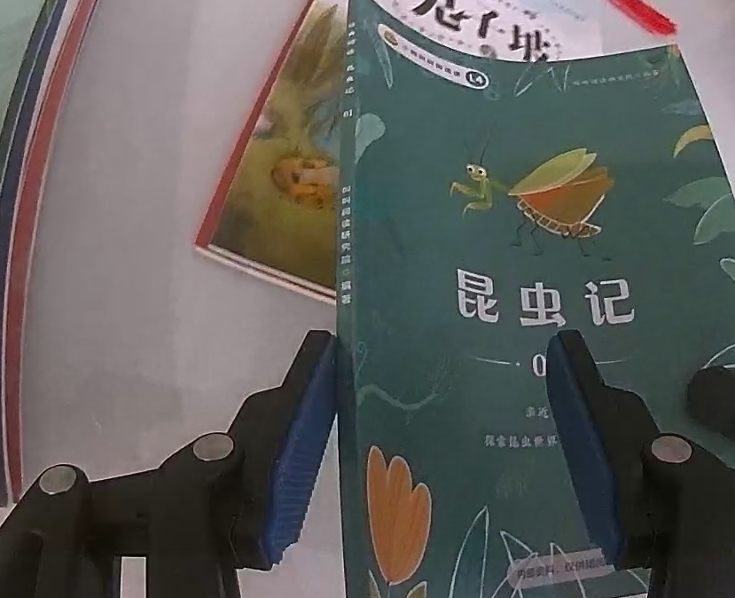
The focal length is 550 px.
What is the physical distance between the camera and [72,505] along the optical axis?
71mm

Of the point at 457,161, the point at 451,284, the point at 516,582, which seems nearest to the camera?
the point at 516,582

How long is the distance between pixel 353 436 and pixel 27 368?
11.1 cm

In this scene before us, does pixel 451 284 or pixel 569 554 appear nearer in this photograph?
pixel 569 554

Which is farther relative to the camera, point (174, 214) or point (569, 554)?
point (174, 214)

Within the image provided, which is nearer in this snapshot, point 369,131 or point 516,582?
point 516,582

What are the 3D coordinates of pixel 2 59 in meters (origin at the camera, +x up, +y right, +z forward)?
(0.061, -0.109, 0.120)

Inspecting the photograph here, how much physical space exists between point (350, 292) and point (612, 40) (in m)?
0.29

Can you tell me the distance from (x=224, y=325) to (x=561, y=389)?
0.374 feet

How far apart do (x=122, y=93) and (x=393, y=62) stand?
10.5cm

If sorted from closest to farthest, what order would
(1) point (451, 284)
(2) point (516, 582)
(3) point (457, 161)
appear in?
(2) point (516, 582)
(1) point (451, 284)
(3) point (457, 161)

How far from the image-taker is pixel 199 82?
19.4 cm

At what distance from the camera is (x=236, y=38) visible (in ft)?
0.67

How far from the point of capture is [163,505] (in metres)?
0.07

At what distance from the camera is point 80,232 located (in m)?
0.17

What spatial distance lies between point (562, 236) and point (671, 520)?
0.14 metres

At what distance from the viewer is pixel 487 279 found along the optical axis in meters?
0.17

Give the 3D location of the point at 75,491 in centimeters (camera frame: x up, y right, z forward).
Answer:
(-3.2, -4.6, 7.4)

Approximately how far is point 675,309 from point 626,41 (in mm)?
242

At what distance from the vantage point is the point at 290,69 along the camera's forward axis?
0.20 meters

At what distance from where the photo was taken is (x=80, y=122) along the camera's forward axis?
0.567ft

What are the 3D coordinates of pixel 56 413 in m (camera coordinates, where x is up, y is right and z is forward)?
(-0.040, -0.100, 0.152)

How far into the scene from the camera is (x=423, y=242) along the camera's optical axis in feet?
0.55
